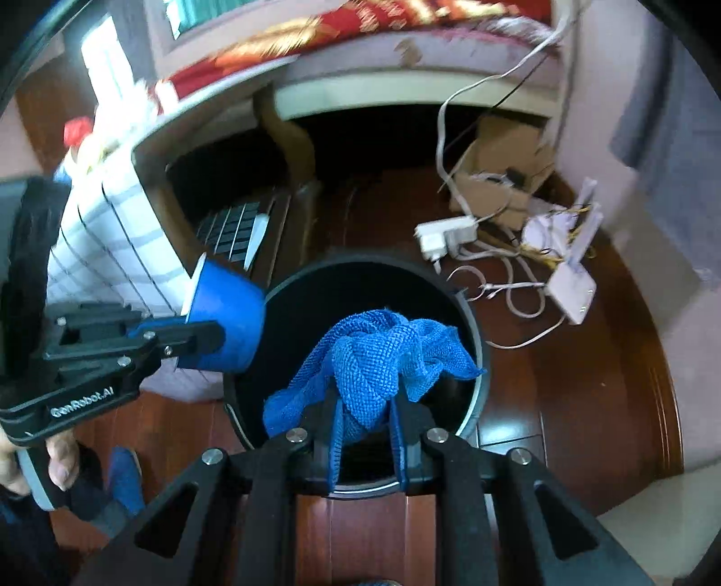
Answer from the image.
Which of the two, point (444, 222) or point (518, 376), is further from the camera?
Probably point (444, 222).

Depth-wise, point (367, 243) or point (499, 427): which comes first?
Point (499, 427) is in front.

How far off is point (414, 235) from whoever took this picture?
The camera is 25.1 inches from point (414, 235).

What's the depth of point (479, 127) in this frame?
About 25.6 inches from the camera.

